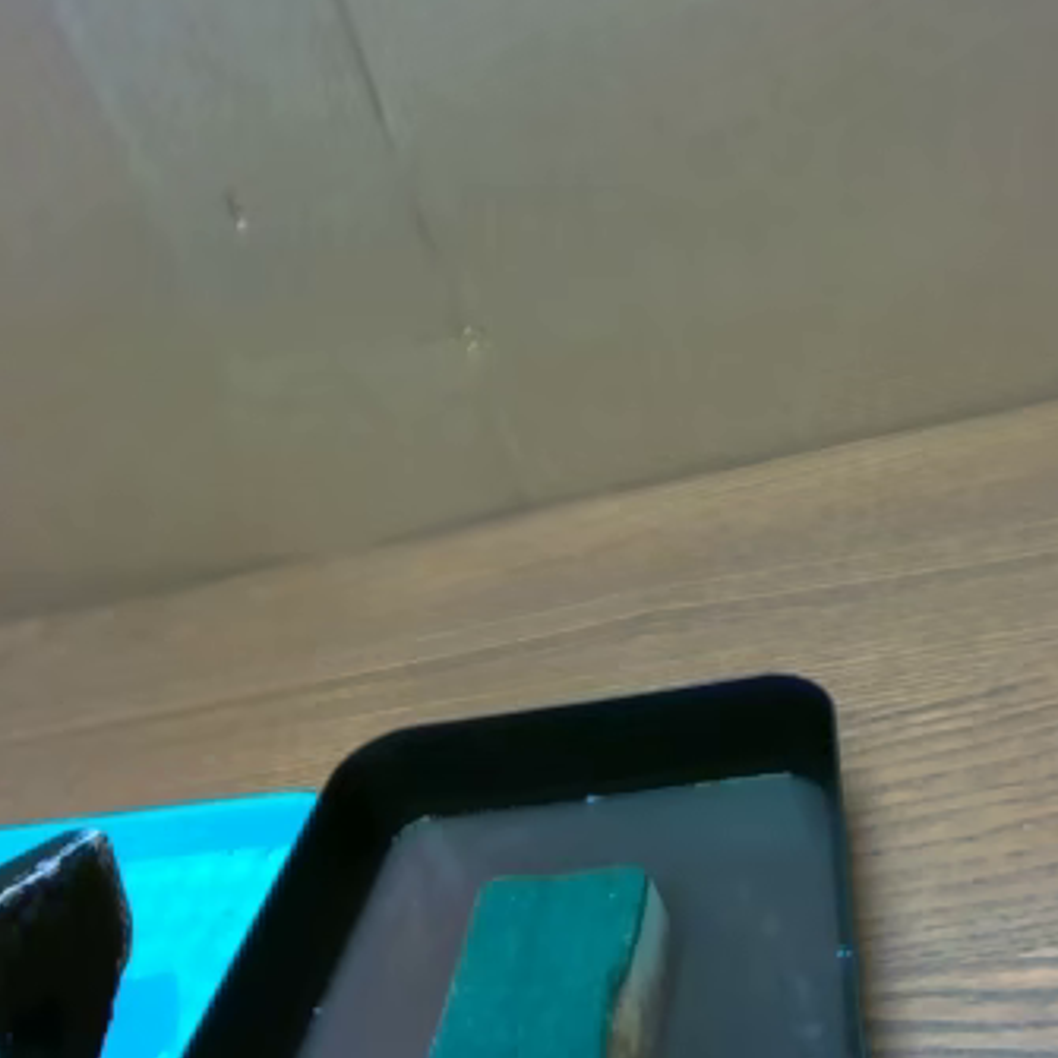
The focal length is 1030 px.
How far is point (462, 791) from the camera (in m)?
0.398
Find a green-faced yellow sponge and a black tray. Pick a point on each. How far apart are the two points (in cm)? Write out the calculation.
Green-faced yellow sponge: pixel (551, 1009), depth ~ 27.0 cm
Black tray: pixel (734, 731), depth ~ 37.0 cm
Difference in the image plane ~ 8.0 cm
Depth difference = 37.0 - 27.0 = 10.0 cm
Distance = sqrt(difference in the image plane**2 + depth difference**2) = sqrt(8.0**2 + 10.0**2) = 12.8 cm
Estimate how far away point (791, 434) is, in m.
0.630
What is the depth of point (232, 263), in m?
0.601
